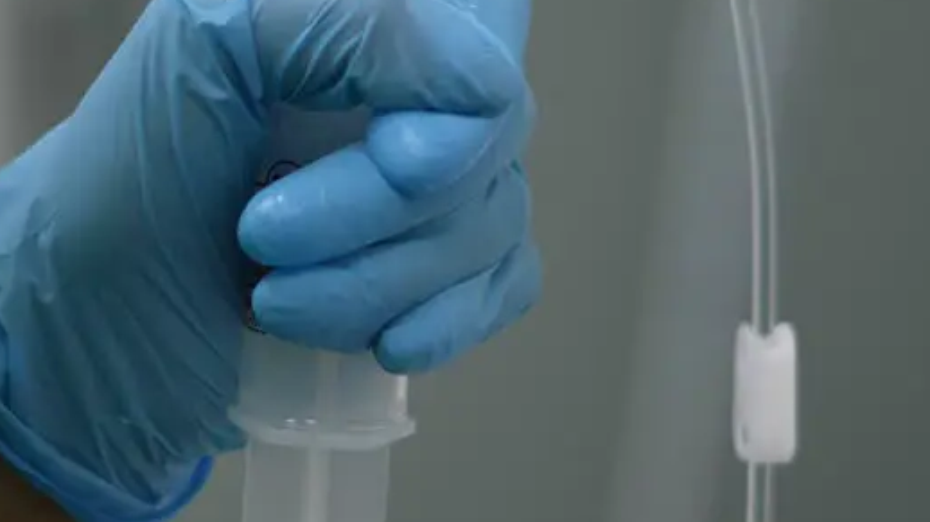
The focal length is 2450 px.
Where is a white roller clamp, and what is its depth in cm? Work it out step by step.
Position in the image: (765, 393)
Endpoints: (765, 334), (765, 463)
Apparent size = 463 − 334 = 129 px
Real size ≈ 2.4 cm
Distance from the camera = focal length × real size ÷ apparent size = 2450 × 2.4 ÷ 129 = 45.6 cm
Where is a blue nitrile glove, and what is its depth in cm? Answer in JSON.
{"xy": [193, 228], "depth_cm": 42.3}
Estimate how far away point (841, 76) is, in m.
0.536
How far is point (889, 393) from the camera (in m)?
0.543
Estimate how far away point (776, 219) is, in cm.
54.0
